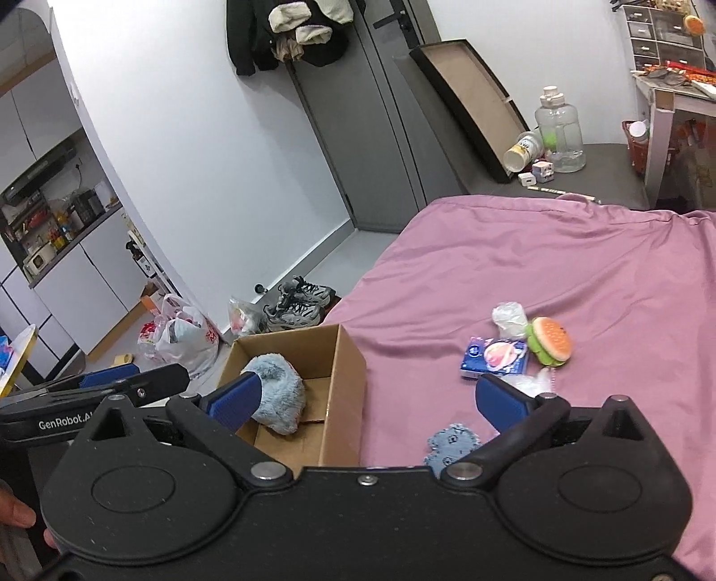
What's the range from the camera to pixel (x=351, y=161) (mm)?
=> From where the picture was taken, pixel (x=351, y=161) is about 1547 mm away.
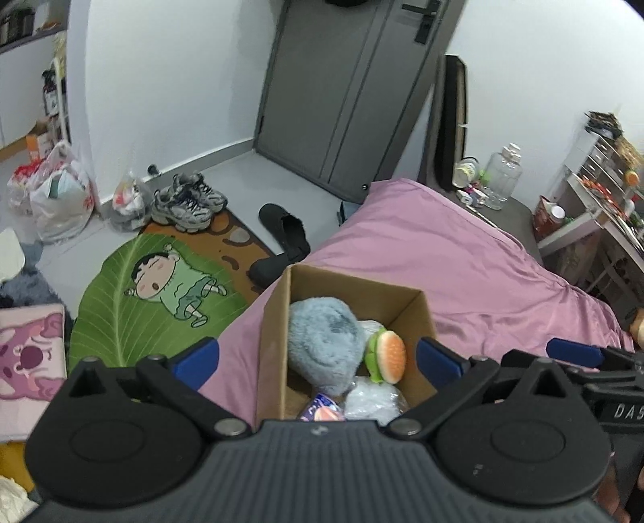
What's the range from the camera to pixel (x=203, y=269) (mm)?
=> From where the picture was taken, pixel (x=203, y=269) is about 954 mm away.
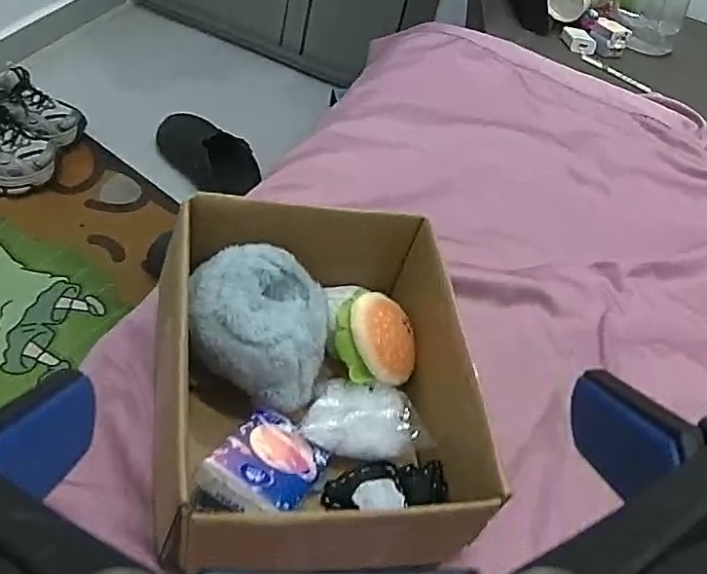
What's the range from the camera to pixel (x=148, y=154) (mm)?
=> From where the picture was taken, pixel (x=148, y=154) is about 1312 mm away.
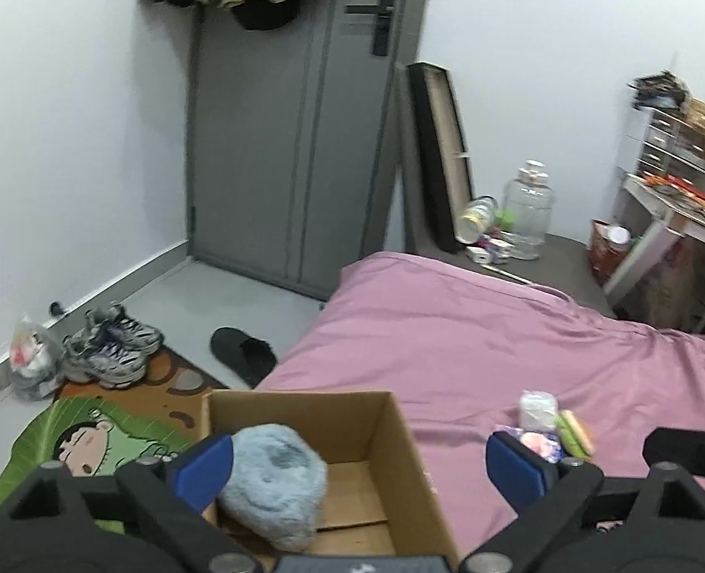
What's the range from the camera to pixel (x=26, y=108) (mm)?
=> From where the picture was taken, pixel (x=26, y=108) is about 829 mm away.
